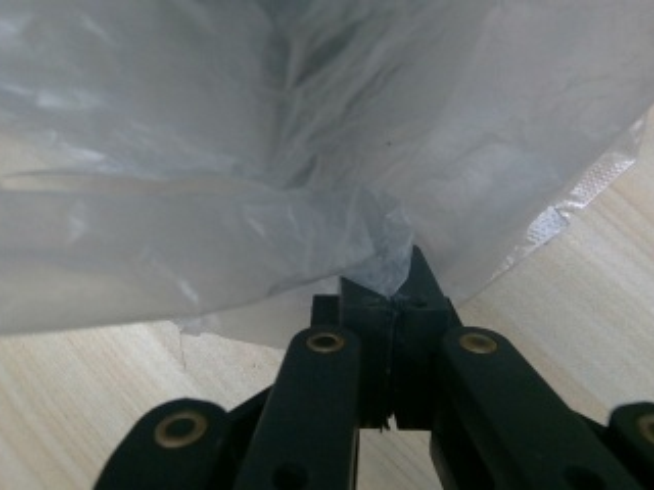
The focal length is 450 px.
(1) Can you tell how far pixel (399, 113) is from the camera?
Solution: about 4.8 inches
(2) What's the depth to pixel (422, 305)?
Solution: about 3.1 inches
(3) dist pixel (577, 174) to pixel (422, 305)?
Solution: about 2.3 inches
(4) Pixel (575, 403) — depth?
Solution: about 4.5 inches
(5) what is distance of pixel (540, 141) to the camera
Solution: about 4.4 inches
